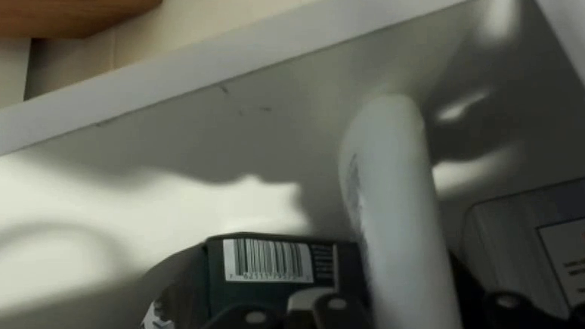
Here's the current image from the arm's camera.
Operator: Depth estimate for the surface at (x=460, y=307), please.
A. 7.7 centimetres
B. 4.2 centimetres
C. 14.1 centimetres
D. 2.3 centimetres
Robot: C
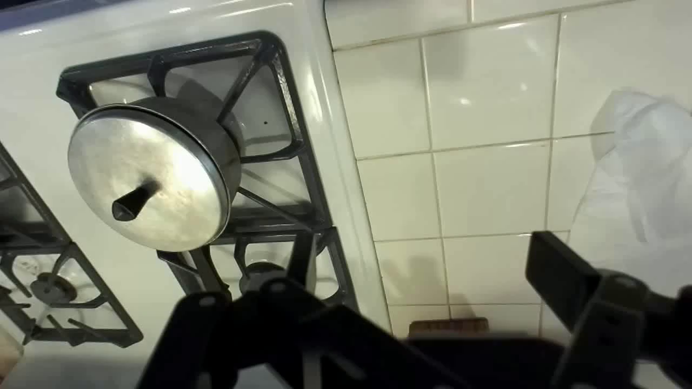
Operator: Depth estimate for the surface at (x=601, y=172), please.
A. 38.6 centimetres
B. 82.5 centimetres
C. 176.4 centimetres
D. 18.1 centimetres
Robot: A
